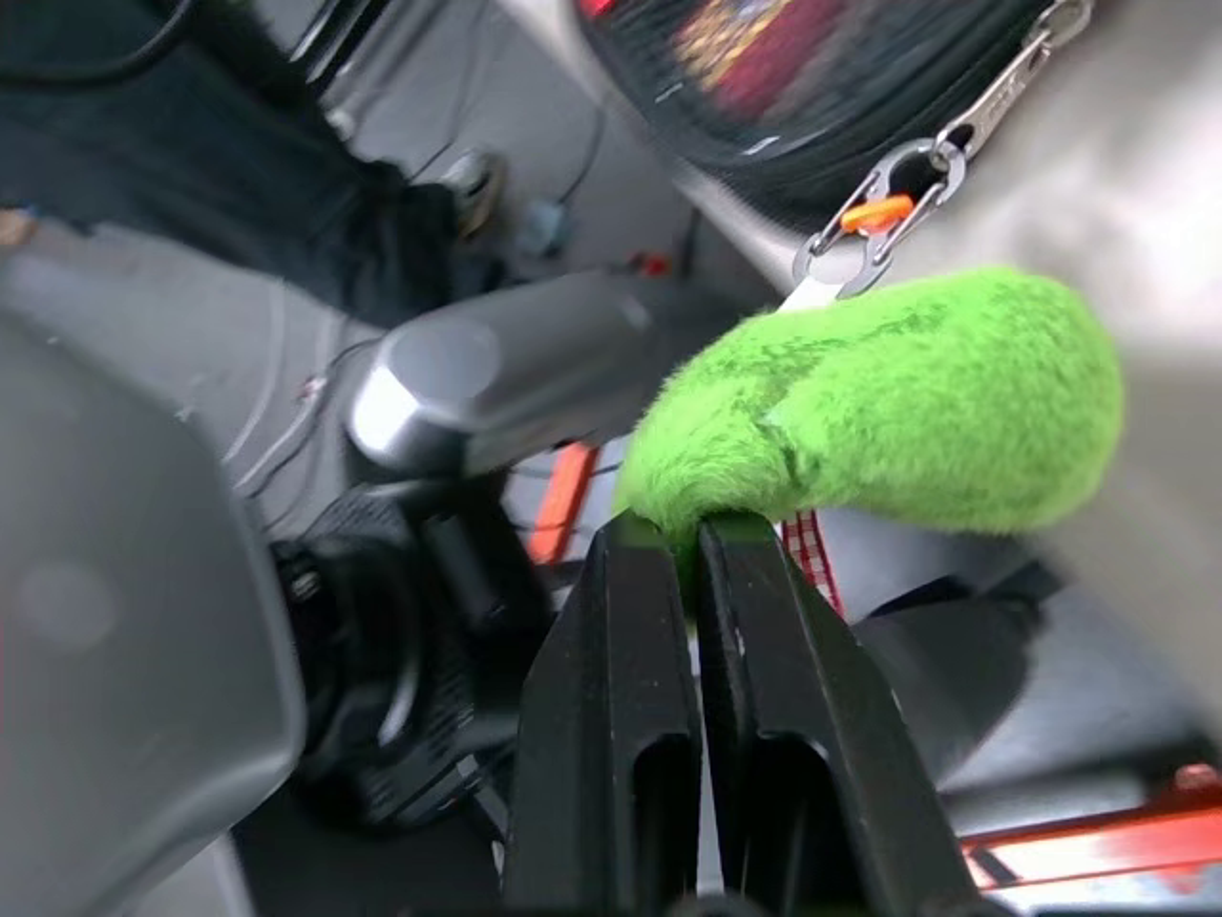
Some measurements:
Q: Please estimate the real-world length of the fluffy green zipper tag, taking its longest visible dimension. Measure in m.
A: 0.054
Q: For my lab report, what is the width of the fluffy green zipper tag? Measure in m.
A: 0.026
